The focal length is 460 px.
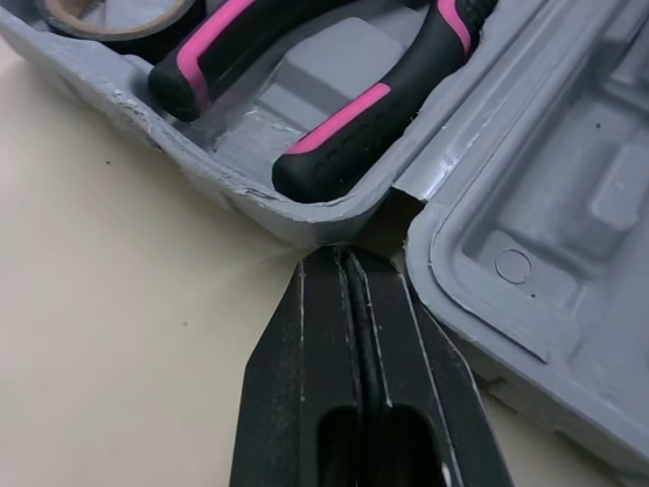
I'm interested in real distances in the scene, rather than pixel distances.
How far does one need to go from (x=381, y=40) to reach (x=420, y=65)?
0.92 inches

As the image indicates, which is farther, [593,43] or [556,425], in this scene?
[593,43]

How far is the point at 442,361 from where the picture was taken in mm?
61

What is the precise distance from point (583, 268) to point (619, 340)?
17 mm

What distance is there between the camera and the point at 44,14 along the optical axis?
115 millimetres

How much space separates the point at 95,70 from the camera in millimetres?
102

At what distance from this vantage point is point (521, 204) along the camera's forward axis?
0.347ft

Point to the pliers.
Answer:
(342,130)

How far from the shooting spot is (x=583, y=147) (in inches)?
4.50

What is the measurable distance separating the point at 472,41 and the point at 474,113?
0.098 ft

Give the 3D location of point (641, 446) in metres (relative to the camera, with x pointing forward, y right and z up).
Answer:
(0.066, 0.047, -0.030)

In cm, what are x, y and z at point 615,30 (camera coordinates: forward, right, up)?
(11.6, 7.4, 5.4)

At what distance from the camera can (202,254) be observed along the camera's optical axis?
11.2 cm

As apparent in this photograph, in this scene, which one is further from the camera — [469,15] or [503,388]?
[469,15]

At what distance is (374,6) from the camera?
0.132 metres

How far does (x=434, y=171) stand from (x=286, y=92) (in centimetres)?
5.3

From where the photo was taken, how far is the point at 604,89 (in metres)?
0.122
